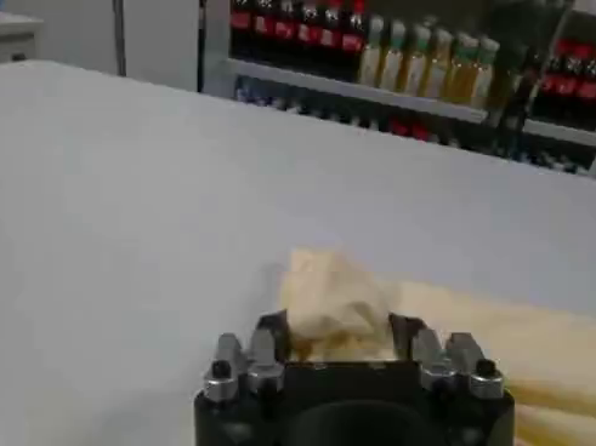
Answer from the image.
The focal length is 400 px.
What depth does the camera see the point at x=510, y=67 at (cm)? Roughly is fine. The camera is 117 centimetres from the point at x=510, y=67.
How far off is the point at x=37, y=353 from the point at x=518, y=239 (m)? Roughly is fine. Estimated: 0.39 metres.
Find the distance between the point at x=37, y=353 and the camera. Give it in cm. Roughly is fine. Looks like 20 centimetres.
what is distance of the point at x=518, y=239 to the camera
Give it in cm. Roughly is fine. 38 centimetres from the camera.
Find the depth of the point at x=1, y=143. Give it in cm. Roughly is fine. Roughly 39 centimetres from the viewpoint.
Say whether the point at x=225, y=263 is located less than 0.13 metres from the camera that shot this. Nope.
